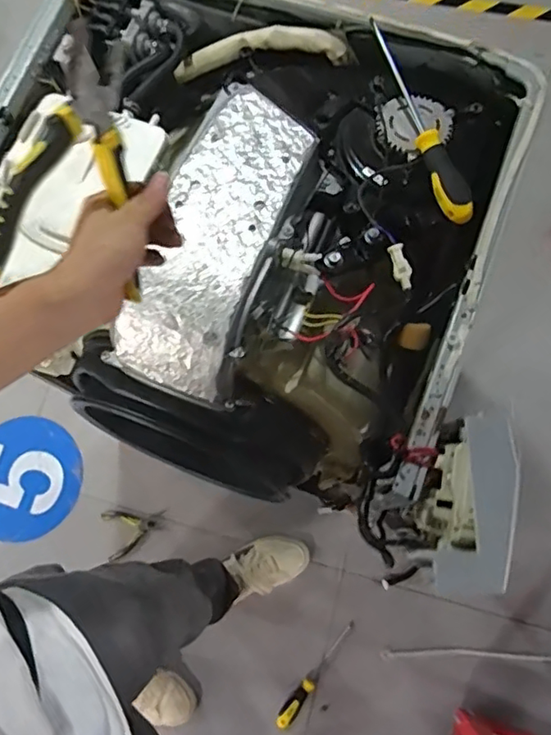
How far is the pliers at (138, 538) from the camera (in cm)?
126.7
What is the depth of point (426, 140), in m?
0.57
